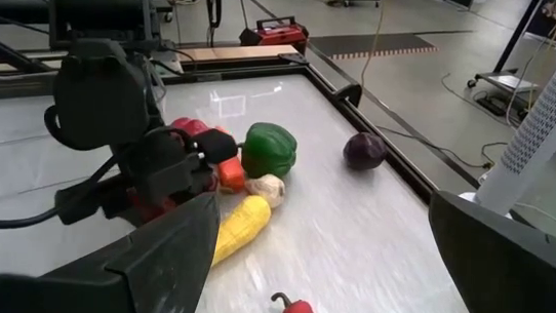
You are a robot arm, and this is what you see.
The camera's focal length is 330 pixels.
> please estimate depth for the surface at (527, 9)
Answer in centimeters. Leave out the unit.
275.7
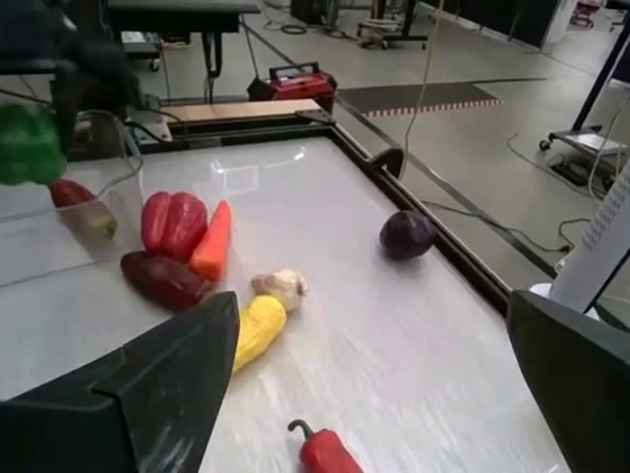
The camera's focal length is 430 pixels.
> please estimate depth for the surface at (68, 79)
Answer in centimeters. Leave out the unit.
36.7
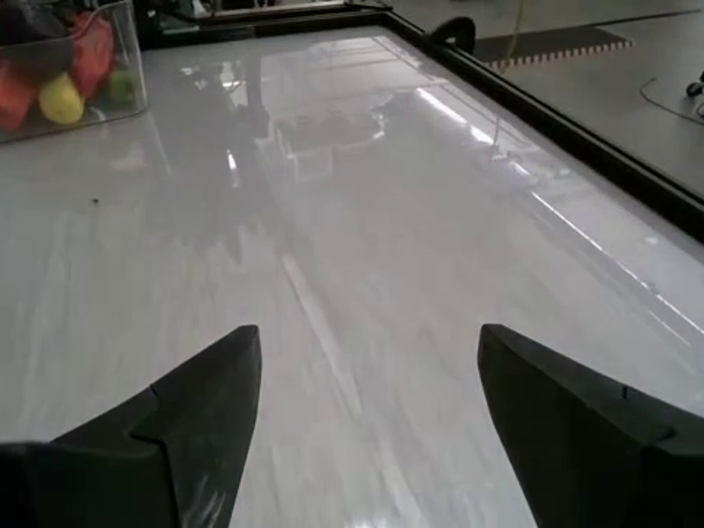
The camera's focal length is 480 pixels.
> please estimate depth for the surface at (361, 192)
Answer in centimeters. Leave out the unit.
38.5
